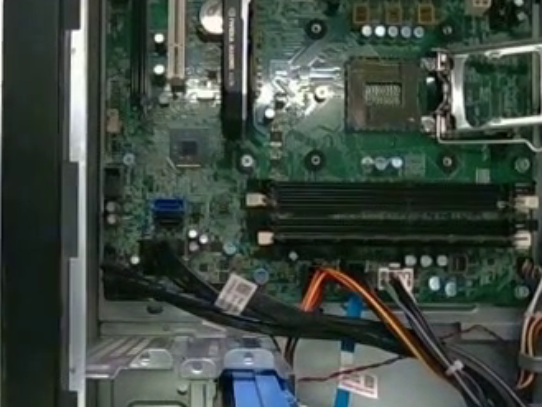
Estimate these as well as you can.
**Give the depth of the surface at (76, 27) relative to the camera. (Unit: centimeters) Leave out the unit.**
22.2

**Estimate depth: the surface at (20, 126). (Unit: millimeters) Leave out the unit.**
212

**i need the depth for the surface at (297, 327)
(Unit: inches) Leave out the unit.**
12.1

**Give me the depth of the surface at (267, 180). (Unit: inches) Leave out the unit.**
14.2

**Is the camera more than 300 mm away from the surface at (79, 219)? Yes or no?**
No.

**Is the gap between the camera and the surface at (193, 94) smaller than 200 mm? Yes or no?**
No.

